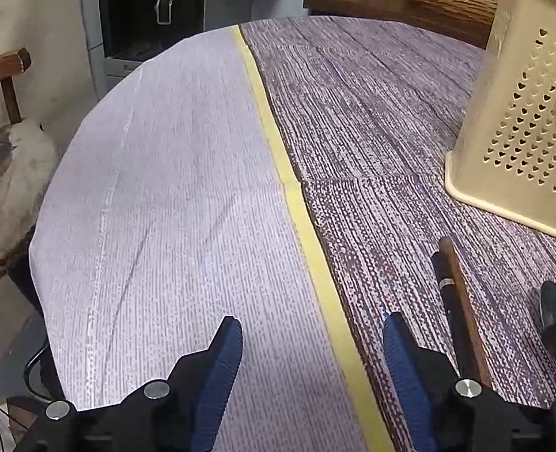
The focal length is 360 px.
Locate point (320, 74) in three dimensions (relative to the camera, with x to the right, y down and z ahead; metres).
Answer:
(0.042, -0.161, 0.348)

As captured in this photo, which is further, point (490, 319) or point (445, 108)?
point (445, 108)

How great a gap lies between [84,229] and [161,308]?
0.254 feet

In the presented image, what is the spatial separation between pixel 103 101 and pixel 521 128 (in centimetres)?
34.4

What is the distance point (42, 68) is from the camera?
64.0 centimetres

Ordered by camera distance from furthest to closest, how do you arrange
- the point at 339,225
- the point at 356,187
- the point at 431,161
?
the point at 431,161, the point at 356,187, the point at 339,225

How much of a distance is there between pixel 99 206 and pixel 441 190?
0.752 ft

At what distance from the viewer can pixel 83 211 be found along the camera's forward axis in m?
0.200

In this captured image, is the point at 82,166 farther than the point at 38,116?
No

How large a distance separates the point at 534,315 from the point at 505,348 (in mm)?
35

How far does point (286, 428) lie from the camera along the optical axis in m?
0.125

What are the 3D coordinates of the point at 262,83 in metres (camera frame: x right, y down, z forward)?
(-0.017, -0.135, 0.317)

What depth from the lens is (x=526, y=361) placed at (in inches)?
5.55

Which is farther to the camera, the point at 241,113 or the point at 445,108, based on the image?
the point at 445,108

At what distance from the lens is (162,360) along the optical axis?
0.142 meters

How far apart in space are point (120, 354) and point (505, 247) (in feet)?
0.753

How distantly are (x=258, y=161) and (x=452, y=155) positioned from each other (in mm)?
147

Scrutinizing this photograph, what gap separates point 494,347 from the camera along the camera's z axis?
149 millimetres

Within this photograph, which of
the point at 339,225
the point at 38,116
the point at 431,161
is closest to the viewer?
the point at 339,225

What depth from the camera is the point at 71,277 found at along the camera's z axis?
0.167m

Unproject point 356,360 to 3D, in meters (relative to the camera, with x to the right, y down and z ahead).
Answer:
(0.034, 0.060, 0.146)

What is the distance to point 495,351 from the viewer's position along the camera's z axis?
0.483 ft

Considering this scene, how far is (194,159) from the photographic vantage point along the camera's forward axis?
0.772 ft
